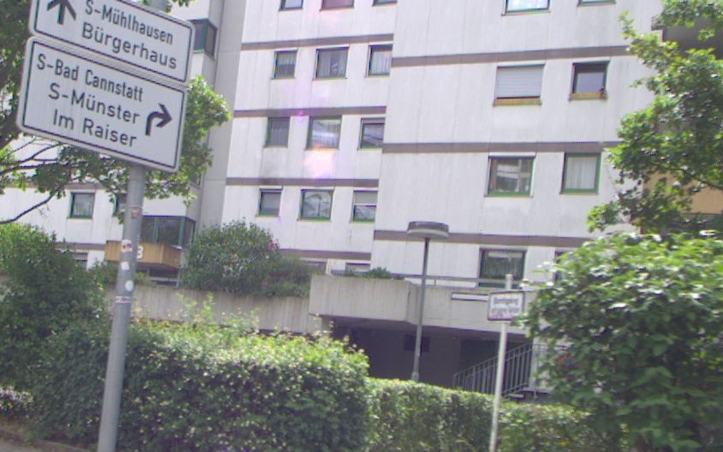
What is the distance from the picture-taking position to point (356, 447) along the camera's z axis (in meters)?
7.78

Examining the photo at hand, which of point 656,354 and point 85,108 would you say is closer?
point 656,354

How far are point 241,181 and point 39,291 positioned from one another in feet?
86.4

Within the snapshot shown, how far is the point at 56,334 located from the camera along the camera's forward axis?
807 centimetres

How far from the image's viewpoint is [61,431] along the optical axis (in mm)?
8066

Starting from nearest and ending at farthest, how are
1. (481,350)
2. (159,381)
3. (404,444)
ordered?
1. (159,381)
2. (404,444)
3. (481,350)

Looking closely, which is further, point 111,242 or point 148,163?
point 111,242

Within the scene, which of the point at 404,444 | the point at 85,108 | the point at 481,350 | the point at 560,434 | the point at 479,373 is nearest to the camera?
the point at 560,434

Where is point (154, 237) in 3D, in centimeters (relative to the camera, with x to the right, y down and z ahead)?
(-893, 45, 3585)

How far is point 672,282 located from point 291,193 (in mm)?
29064

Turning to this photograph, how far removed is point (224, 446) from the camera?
7166mm

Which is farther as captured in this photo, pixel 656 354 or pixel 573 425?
pixel 573 425

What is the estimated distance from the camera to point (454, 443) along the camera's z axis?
34.2ft

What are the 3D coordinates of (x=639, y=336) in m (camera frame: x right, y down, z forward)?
(1.75, 0.69, 5.62)

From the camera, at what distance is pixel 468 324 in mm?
22142

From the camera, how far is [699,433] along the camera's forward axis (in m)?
5.50

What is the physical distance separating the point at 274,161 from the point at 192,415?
27.6m

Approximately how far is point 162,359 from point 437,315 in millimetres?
15536

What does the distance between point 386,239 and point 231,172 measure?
392 inches

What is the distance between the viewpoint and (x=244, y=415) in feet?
23.7

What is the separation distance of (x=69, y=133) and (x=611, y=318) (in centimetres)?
440

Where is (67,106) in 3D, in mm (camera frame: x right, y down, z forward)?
(-2433, -957, 6891)

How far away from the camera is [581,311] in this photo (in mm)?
6152
